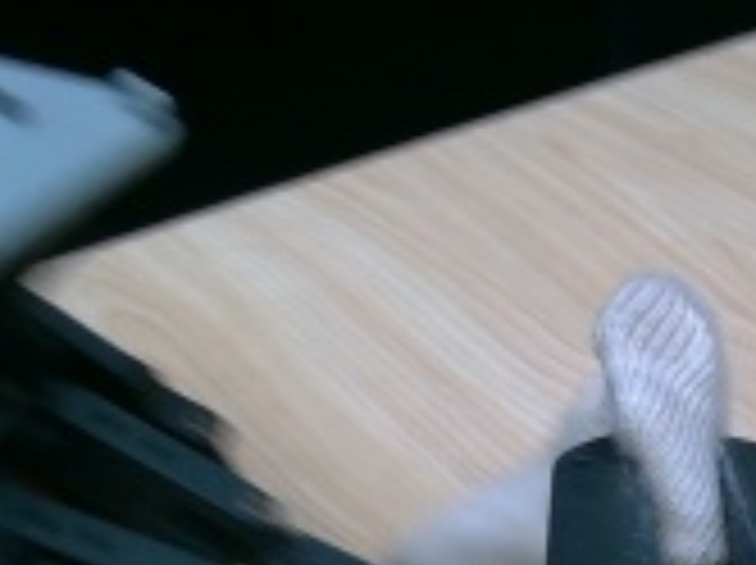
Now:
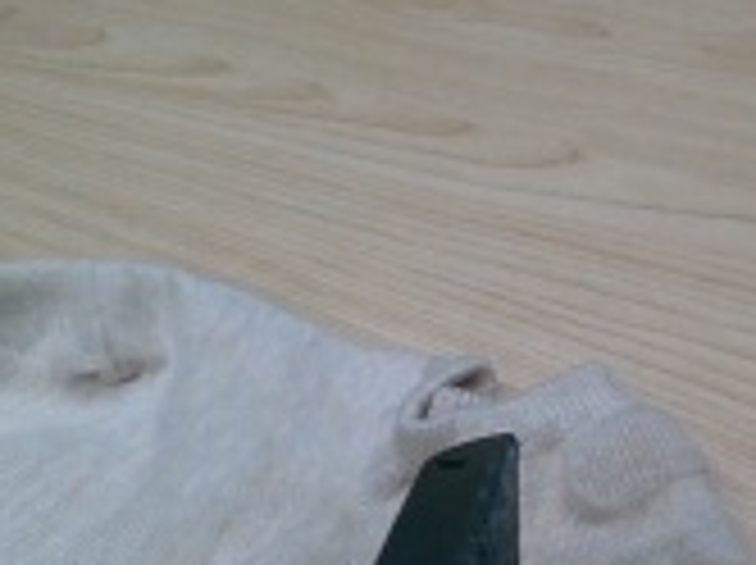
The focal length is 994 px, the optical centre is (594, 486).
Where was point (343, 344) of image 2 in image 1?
out of view
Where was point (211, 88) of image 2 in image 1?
out of view
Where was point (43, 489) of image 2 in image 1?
out of view
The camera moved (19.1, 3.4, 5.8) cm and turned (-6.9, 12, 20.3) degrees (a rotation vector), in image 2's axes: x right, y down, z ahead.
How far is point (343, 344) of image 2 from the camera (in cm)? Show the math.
In image 1: out of view, so can't triangulate
Depth by eye ≈ 20.5 cm
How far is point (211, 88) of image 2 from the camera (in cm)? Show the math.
In image 1: out of view, so can't triangulate
Depth by eye ≈ 28.1 cm
